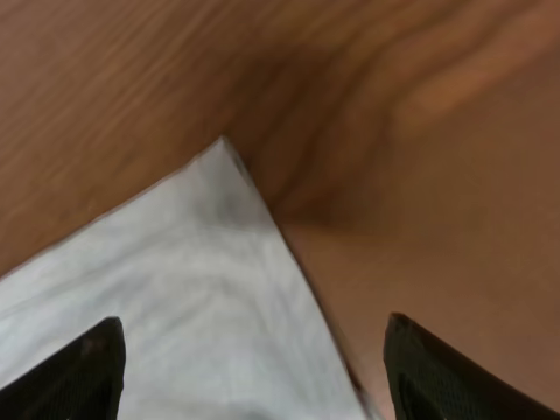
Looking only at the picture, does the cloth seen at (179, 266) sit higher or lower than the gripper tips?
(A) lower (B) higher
(B)
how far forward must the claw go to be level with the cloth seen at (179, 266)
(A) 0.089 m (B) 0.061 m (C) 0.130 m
(A)
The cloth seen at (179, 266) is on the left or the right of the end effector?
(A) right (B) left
(B)
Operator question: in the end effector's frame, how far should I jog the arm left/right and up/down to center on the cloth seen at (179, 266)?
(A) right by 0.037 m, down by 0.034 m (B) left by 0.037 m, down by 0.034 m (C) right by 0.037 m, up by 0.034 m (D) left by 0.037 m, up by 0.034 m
(B)
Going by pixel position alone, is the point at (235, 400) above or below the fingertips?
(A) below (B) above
(A)
